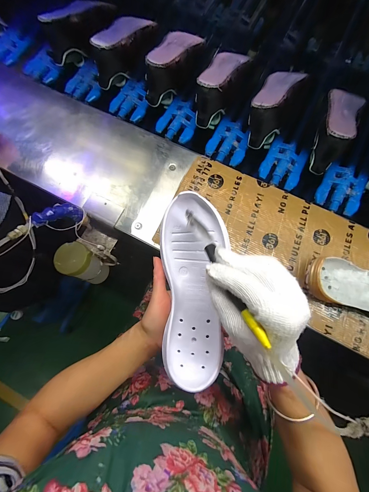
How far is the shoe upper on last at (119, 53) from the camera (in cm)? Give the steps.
Opposite edges: (96, 66), (157, 23)
Actual size ≈ 18.3 cm
Apparent size = √((157 - 96)² + (66 - 23)²) = 75 px
Focal length ≈ 230 px
Distance from the camera = focal length × actual size / apparent size = 230 × 18.3 / 75 = 56.1 cm
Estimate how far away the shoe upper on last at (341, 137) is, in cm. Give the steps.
Opposite edges: (345, 91), (320, 175)
Actual size ≈ 19.1 cm
Apparent size = √((345 - 320)² + (175 - 91)²) = 88 px
Distance from the camera = focal length × actual size / apparent size = 230 × 19.1 / 88 = 49.9 cm
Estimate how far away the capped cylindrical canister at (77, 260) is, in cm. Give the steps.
Opposite edges: (54, 253), (109, 271)
Actual size ≈ 13.7 cm
Apparent size = √((109 - 54)² + (271 - 253)²) = 58 px
Distance from the camera = focal length × actual size / apparent size = 230 × 13.7 / 58 = 54.3 cm
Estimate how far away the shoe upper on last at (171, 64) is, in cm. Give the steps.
Opposite edges: (187, 32), (149, 105)
Actual size ≈ 19.7 cm
Apparent size = √((187 - 149)² + (105 - 32)²) = 82 px
Distance from the camera = focal length × actual size / apparent size = 230 × 19.7 / 82 = 55.3 cm
